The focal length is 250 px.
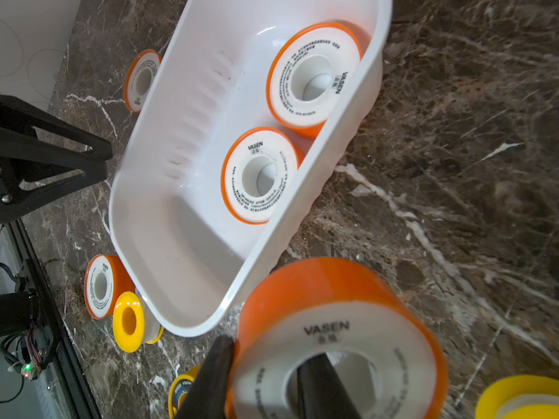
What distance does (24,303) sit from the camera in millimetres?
393

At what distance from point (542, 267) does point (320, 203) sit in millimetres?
124

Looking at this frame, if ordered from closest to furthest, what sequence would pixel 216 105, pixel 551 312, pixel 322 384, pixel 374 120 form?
pixel 322 384
pixel 551 312
pixel 374 120
pixel 216 105

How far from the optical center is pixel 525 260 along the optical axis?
0.14m

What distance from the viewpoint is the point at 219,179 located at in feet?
0.79

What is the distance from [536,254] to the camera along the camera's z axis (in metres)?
0.14

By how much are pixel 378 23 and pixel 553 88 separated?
0.10 m

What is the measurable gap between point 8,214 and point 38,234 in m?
0.40

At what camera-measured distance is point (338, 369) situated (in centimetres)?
8.4

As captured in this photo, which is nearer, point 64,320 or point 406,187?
point 406,187

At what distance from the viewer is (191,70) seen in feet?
0.68

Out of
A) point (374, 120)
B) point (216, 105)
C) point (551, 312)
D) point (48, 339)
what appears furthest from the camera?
point (48, 339)

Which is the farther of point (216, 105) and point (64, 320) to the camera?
point (64, 320)

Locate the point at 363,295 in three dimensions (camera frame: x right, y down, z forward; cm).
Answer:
(2.5, 2.4, 7.6)

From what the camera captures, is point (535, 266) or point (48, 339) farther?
point (48, 339)

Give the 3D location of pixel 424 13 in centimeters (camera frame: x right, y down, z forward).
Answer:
(9.8, -12.4, 17.1)

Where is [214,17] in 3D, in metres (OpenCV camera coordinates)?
(-0.054, -0.148, 0.199)

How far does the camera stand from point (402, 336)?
7.9cm

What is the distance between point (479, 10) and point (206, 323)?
24.7 cm

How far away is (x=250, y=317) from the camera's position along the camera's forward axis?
0.08 m

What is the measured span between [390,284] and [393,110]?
0.363 ft

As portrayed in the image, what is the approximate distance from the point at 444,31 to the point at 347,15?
6.3 cm

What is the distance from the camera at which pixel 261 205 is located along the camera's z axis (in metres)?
0.19
